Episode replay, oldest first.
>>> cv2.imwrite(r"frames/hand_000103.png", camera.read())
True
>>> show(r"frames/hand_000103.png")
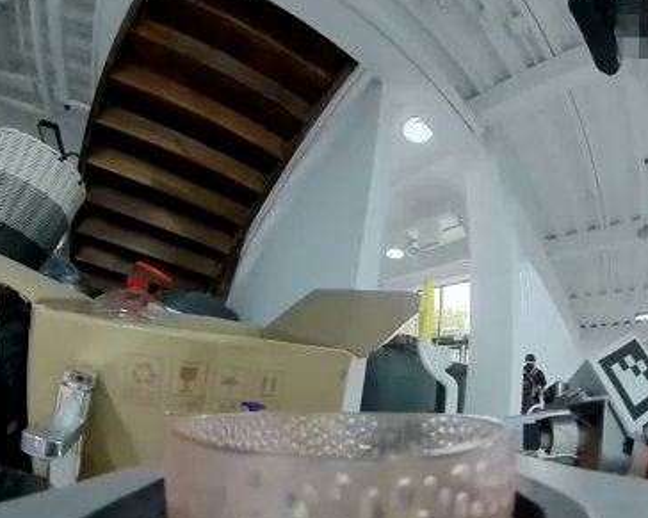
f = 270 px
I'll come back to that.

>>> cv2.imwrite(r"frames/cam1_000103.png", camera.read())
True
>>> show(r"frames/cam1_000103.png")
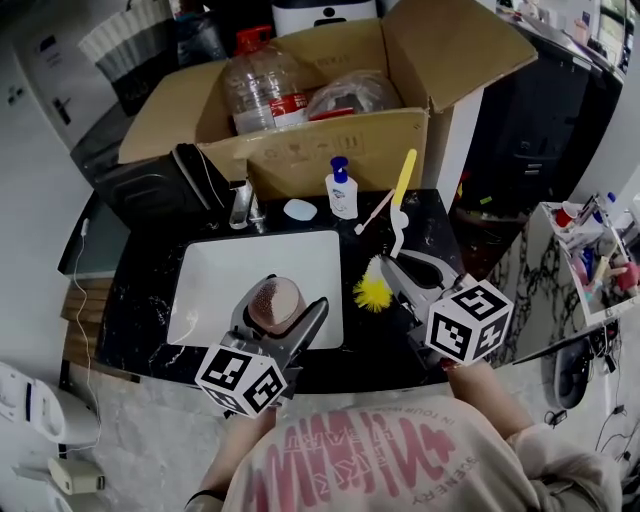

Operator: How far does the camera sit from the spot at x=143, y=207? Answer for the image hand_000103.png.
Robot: 177 cm
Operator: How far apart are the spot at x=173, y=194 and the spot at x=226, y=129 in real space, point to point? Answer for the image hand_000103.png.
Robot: 56 cm
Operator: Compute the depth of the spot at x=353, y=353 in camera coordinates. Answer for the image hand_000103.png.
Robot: 52 cm
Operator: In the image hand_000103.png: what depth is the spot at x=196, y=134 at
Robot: 165 cm
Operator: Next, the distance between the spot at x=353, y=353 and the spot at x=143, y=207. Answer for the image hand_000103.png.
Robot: 194 cm
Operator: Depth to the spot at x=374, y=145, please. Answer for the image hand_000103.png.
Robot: 120 cm
